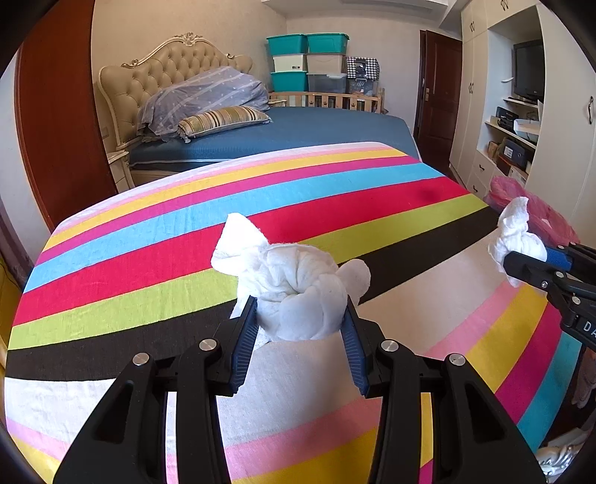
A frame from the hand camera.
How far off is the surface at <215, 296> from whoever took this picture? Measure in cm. 17.5 centimetres.
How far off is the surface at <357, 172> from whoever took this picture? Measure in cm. 35.2 centimetres.
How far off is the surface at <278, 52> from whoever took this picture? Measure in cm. 248.3 centimetres.
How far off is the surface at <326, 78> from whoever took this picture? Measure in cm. 257.2 centimetres.
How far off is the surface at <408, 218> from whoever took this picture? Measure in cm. 25.6 centimetres.
